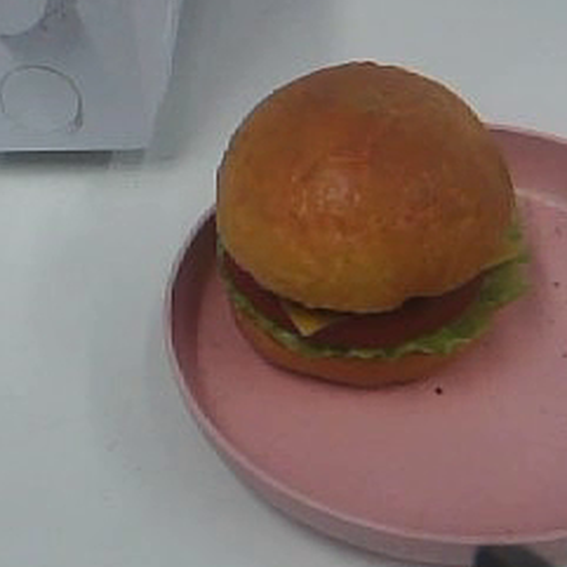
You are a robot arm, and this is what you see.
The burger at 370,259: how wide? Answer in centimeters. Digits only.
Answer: 10.3
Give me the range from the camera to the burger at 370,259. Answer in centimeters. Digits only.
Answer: 38.3
